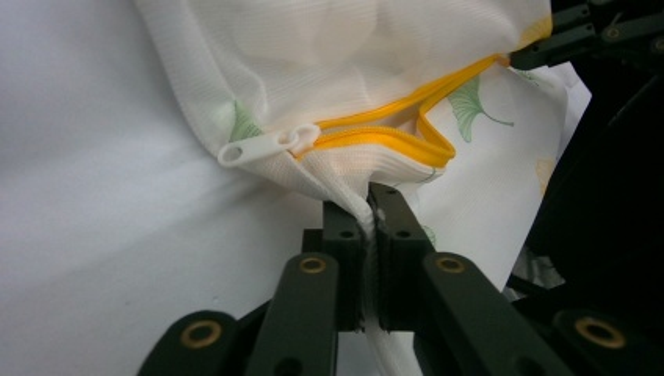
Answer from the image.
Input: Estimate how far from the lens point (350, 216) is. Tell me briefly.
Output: Approximately 8.8 centimetres.
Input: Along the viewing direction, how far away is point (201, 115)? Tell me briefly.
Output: Depth: 9.0 centimetres.
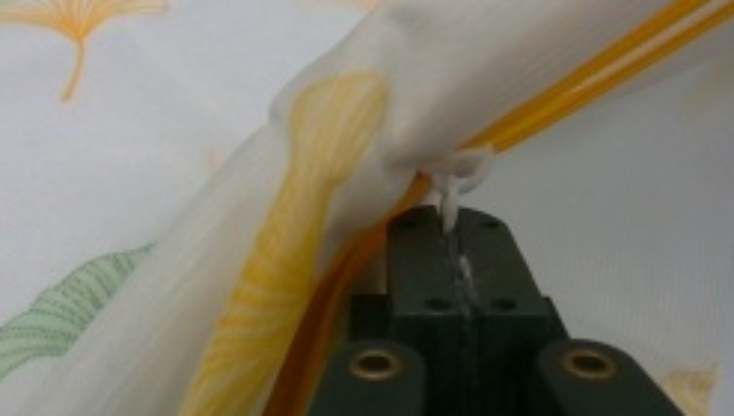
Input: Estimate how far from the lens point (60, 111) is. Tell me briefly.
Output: Approximately 17.0 centimetres.
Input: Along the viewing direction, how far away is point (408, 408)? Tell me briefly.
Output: Depth: 6.3 centimetres.
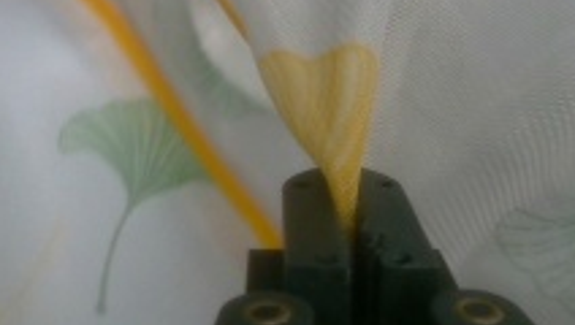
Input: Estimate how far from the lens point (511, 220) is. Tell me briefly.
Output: Approximately 14.4 centimetres.
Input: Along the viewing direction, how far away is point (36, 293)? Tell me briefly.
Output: Depth: 14.8 centimetres.
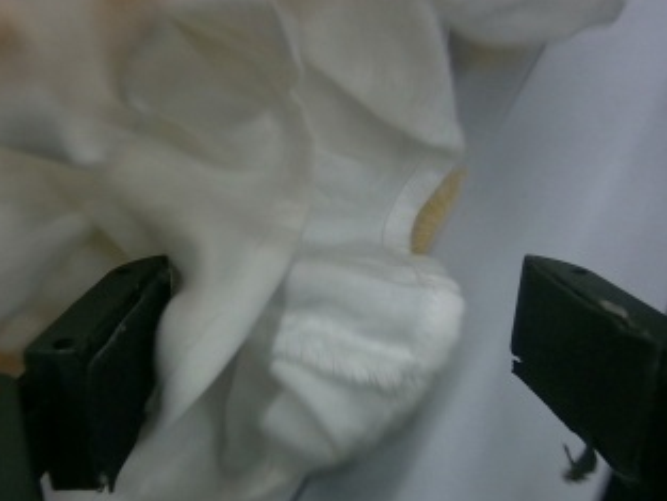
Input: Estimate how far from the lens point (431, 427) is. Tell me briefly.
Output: Approximately 12.1 centimetres.
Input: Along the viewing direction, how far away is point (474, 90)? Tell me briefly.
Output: Depth: 16.9 centimetres.
